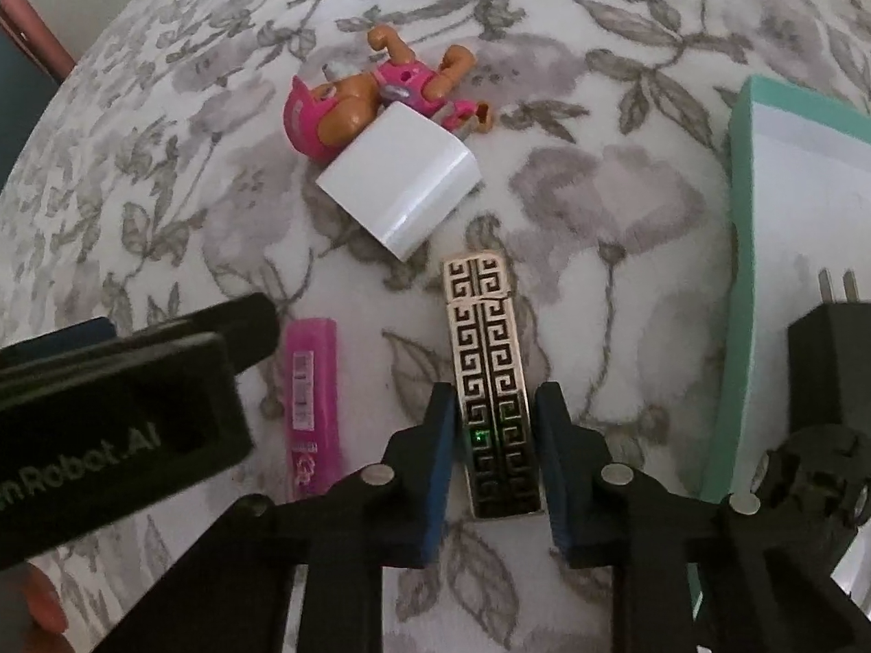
grip width for the patterned lighter at <501, 461>: 2 cm
